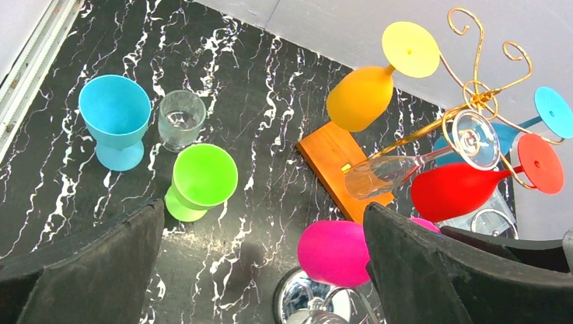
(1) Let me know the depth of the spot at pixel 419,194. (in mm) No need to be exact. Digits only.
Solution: 520
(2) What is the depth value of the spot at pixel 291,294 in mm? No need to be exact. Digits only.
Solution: 574
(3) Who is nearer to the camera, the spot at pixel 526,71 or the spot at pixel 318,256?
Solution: spot at pixel 318,256
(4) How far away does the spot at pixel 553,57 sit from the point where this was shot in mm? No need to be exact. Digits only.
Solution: 724
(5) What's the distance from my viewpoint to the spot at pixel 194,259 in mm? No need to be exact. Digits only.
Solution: 543
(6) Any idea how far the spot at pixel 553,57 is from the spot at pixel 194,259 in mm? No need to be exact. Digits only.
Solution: 819
